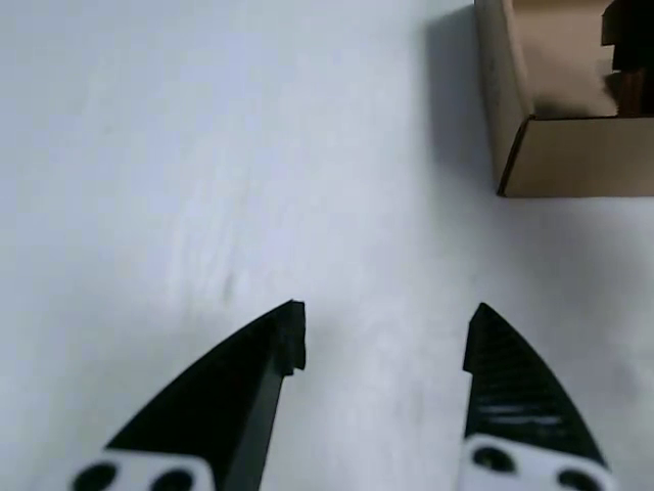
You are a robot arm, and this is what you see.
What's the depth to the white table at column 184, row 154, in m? 0.273 m
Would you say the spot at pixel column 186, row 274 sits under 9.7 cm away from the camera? no
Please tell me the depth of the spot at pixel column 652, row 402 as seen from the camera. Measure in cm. 16.9 cm
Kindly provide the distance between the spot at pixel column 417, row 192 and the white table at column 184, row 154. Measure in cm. 13.8 cm
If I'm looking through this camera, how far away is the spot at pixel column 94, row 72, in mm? 328 mm
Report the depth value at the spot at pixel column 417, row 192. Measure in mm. 237 mm
